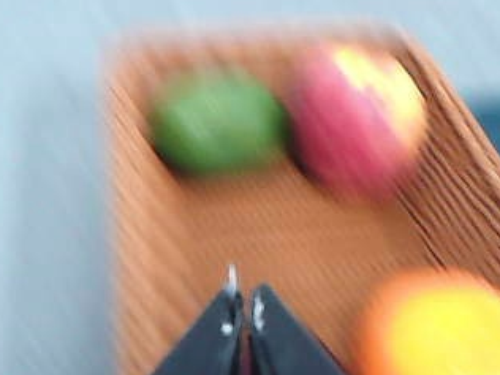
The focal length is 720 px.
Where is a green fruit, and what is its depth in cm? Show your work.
Location: (215, 121)
Edge pixels: (151, 128), (284, 115)
Size in the image = √((284 - 151)² + (128 - 115)²) = 134 px
Physical size ≈ 7.6 cm
Distance from the camera = focal length × physical size / size in the image = 720 × 7.6 / 134 = 40.8 cm
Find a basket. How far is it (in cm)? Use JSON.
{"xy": [323, 249], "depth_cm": 38.6}
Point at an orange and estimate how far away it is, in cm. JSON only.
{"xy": [458, 366], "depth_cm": 26.8}
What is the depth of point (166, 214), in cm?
37.1
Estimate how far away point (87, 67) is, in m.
0.529
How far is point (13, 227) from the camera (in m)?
0.402
